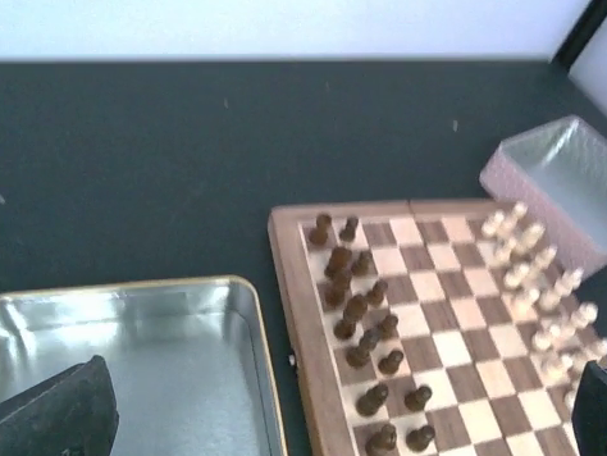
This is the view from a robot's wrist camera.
In camera coordinates, the surface at column 555, row 404 has a depth of 40.3 centimetres.
From the camera's viewpoint, the closer of the surface at column 519, row 32 and the surface at column 46, row 106 is the surface at column 46, row 106.
The camera is separated from the surface at column 592, row 64 by 84.8 centimetres.
Between the surface at column 391, row 128 and the surface at column 72, row 395, the lens is nearest to the surface at column 72, row 395.
The surface at column 484, row 147 lies at roughly 63.7 centimetres from the camera.
The surface at column 391, row 128 and the surface at column 72, row 395 are 57.6 centimetres apart.
